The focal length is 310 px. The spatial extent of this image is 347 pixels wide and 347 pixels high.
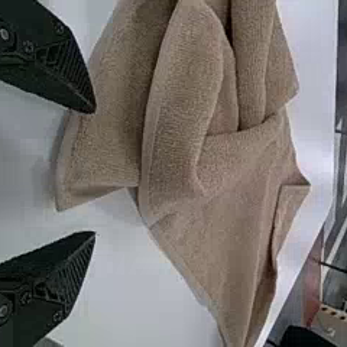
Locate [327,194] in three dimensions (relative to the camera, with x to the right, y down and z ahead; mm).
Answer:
(394, 54, 760)

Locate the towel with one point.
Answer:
(216,174)

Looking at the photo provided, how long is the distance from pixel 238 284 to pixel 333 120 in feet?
1.377

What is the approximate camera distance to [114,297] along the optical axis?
26.9cm

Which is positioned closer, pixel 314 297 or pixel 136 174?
pixel 136 174

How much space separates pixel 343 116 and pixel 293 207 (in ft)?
13.063

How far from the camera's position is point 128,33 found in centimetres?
20.8

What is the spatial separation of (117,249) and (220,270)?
0.628 ft

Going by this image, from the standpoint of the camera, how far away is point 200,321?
40.2 cm

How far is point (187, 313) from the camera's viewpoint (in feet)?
1.220

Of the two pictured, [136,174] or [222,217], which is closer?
[136,174]

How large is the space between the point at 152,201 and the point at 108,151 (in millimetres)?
58

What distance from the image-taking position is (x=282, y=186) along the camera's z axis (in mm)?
484

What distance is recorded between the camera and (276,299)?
2.146 feet

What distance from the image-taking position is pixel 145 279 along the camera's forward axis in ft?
0.965

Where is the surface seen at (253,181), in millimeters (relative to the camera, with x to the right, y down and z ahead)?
(103, 10, 392)

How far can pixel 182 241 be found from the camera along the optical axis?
1.051ft

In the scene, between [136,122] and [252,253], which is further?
[252,253]
